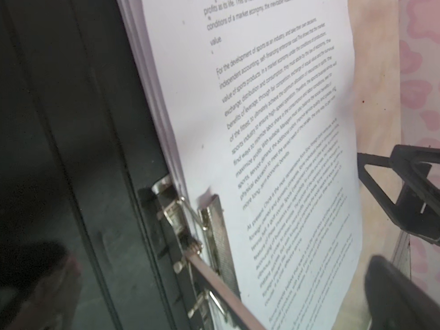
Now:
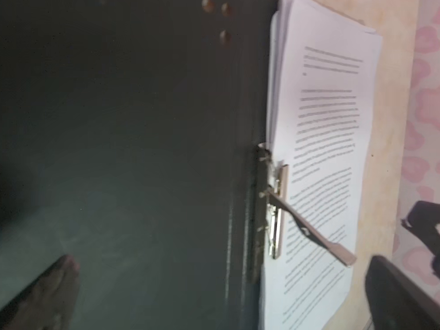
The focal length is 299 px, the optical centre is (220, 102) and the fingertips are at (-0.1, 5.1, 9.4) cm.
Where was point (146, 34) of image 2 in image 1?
out of view
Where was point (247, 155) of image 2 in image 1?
[137, 214]
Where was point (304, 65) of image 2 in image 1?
[210, 26]
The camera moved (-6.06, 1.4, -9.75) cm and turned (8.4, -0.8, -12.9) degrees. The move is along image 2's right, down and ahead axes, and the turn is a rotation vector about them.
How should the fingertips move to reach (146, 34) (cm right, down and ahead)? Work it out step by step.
Match in image 1: out of view, so can't triangulate
Depth by eye ≈ 13.8 cm
Right of the camera ≈ -3.4 cm
Down from the camera ≈ -2.9 cm
From the fingertips = (right, down, depth) - fingertips = (-3.4, -2.9, 13.8) - (-0.1, 5.1, 9.4) = (-3.3, -8.0, 4.4) cm
Would the fingertips close on that exact spot? no
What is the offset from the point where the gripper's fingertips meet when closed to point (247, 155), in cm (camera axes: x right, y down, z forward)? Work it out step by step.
Match in image 1: (137, 214)
Lens distortion: small
Corrected for the turn = (137, 214) rotated by (-8.4, 0.8, 12.9) degrees = (107, 243)
Disparity in x = 107 - 247 = -140 px
Pixels from centre = 107 - 220 = -113 px
Depth = (focal length × move right - pixels from centre × move ahead) / disparity = (299 × (-6.06) - (-113) × (-9.75)) / (-140) = (-1811.94 - 1101.75) / (-140) = -2913.69 / (-140) = 20.8 cm
Right of the camera ≈ 1.9 cm
Down from the camera ≈ 3.4 cm
From the fingertips = (right, down, depth) - fingertips = (1.9, 3.4, 20.8) - (-0.1, 5.1, 9.4) = (2.0, -1.7, 11.4) cm
Would the fingertips close on that exact spot? no
